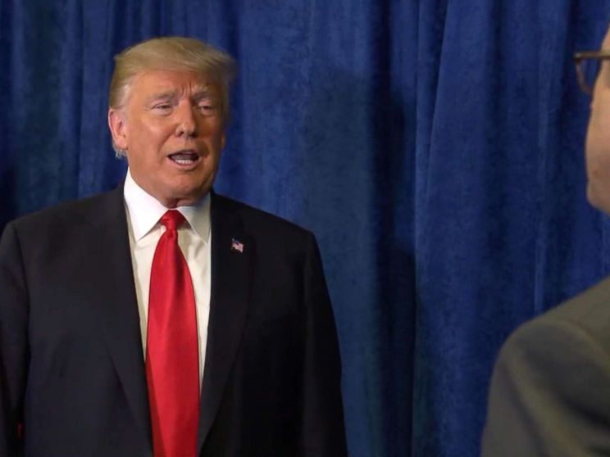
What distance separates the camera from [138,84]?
206 cm

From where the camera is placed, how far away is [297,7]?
250 centimetres

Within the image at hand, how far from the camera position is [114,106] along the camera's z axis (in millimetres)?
2119

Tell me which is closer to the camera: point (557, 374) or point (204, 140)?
point (557, 374)

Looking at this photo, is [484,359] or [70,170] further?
[70,170]

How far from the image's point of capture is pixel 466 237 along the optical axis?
87.4 inches

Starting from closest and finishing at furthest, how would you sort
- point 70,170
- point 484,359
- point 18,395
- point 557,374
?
point 557,374
point 18,395
point 484,359
point 70,170

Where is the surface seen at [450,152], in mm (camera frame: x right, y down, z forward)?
(341, -178, 2222)

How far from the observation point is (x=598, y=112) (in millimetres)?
943

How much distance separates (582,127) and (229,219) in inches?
32.0

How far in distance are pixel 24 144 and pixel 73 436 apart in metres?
1.27

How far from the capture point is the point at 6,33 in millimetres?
2923

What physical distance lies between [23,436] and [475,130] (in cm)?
121

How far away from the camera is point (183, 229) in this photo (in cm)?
202

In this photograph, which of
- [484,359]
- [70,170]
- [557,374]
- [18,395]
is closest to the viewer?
[557,374]

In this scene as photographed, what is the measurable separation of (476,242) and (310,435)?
60 cm

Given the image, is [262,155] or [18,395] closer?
[18,395]

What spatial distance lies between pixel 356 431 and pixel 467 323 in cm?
41

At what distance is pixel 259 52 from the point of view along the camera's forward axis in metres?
2.56

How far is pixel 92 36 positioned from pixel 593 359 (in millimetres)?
2319

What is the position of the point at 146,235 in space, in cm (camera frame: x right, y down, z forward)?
(-34, 1, 200)

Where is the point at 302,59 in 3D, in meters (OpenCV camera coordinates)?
(-0.01, -0.44, 2.48)

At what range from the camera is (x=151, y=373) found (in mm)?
1867
